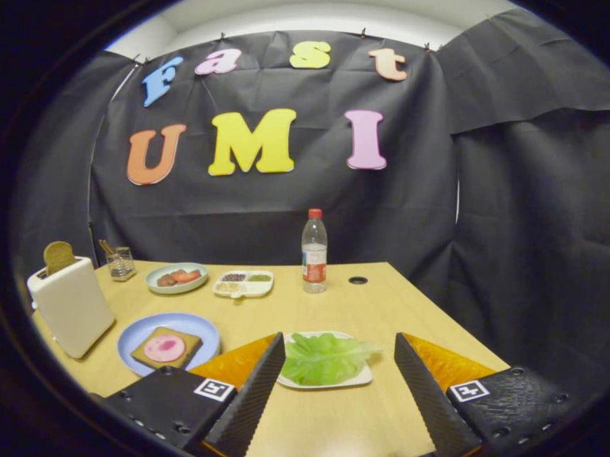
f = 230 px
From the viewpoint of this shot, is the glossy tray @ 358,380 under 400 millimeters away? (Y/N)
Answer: Y
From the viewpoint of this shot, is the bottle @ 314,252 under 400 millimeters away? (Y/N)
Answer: N
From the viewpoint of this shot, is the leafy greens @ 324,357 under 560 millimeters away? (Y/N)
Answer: Y
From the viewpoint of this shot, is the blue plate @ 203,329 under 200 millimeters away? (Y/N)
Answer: N
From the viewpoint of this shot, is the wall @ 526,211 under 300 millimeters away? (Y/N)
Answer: N
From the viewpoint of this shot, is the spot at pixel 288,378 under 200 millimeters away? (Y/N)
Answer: N
